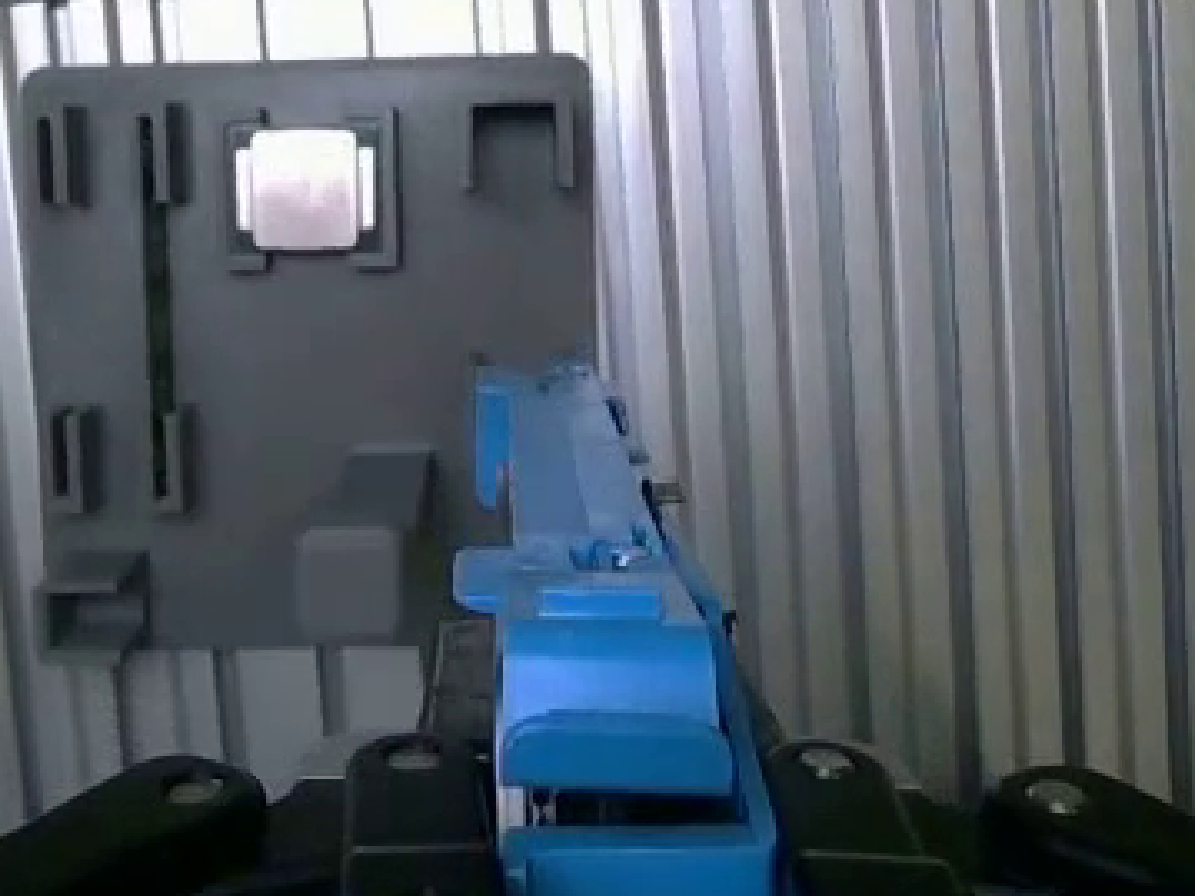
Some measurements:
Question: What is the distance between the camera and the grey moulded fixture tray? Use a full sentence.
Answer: The grey moulded fixture tray sits 18.7 inches from the camera.

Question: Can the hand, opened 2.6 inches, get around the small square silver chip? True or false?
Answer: True

